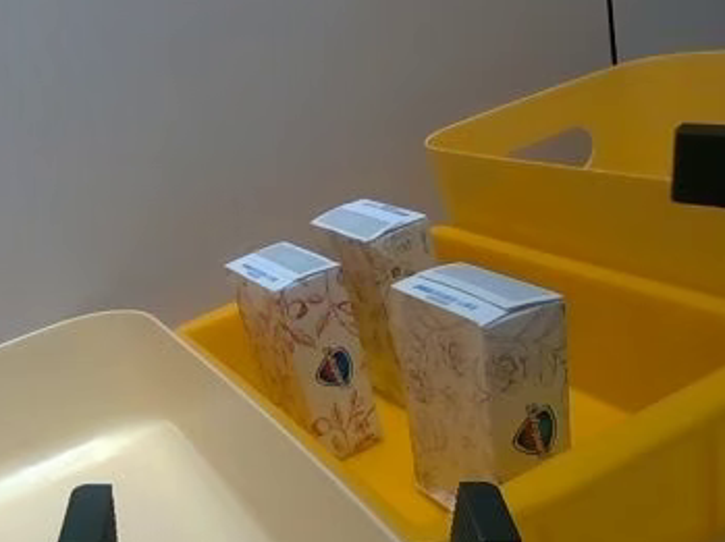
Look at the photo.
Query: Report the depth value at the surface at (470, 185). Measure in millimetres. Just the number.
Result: 465
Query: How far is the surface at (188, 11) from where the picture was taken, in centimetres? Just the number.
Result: 45.9
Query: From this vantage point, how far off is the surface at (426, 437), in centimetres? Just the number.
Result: 34.4
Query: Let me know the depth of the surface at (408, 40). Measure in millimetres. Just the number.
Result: 532
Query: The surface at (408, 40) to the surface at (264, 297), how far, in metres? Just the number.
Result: 0.232
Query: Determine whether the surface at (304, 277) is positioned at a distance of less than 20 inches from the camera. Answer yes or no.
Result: Yes.
